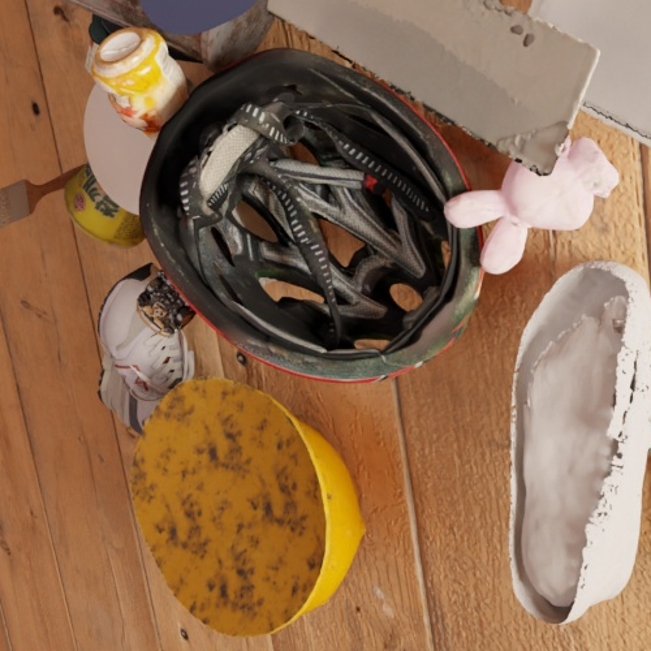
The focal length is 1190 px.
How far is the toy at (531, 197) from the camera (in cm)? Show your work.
Opposite edges: (453, 226), (595, 141)
Actual size ≈ 11.0 cm
Size in pixels = √((595 - 453)² + (226 - 141)²) = 165 px
Distance from the camera = focal length × actual size / size in pixels = 1190 × 11.0 / 165 = 79.3 cm
